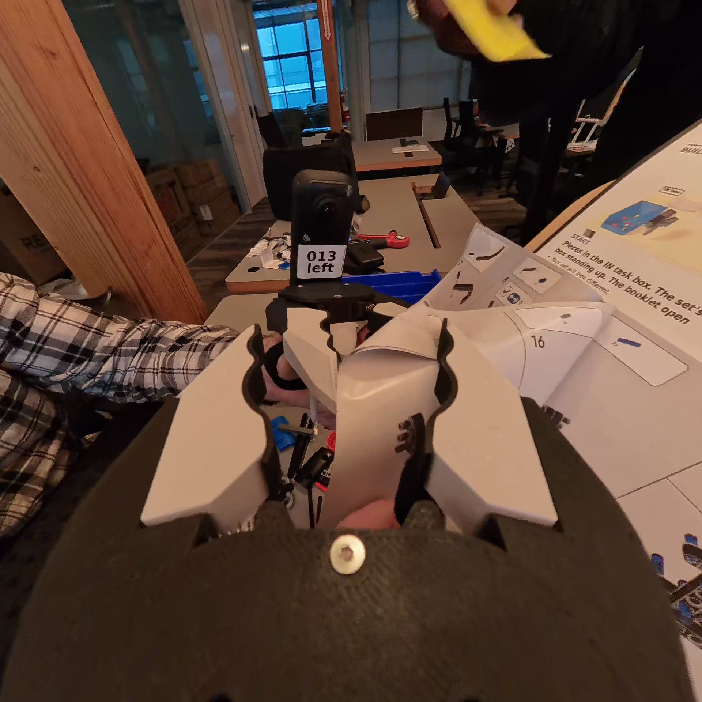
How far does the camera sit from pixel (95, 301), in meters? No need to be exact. It's roughly 0.67m from the lens.
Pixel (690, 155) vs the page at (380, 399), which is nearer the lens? The page at (380, 399) is nearer the lens.
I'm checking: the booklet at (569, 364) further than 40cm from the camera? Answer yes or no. no
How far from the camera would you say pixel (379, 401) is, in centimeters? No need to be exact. Depth: 12cm.
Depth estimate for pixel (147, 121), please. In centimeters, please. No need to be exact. Approximately 291cm.
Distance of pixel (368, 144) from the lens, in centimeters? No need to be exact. Roughly 244cm from the viewpoint.
